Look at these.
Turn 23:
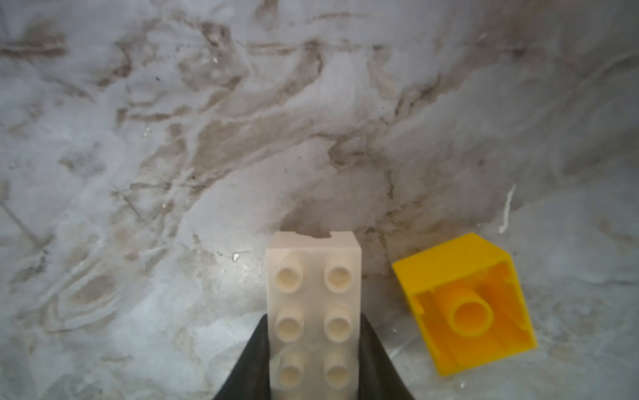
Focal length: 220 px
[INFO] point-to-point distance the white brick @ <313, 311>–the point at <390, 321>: 4.3 cm
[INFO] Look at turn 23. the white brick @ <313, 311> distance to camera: 7.5 cm
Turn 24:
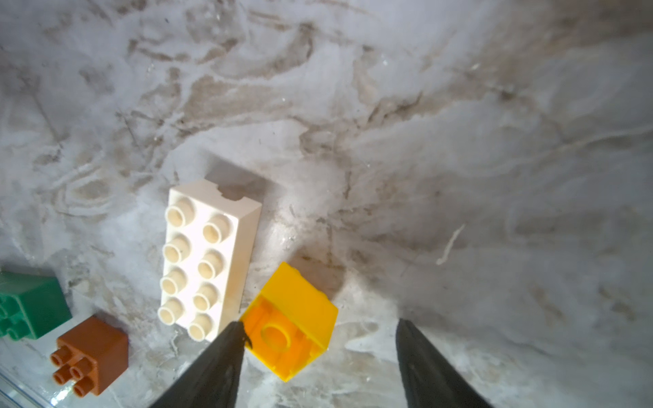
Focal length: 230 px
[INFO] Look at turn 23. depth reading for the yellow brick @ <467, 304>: 7.4 cm
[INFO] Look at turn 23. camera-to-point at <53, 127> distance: 9.2 cm
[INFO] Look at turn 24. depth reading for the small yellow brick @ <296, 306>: 9.3 cm
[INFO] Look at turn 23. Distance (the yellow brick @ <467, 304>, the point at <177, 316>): 12.1 cm
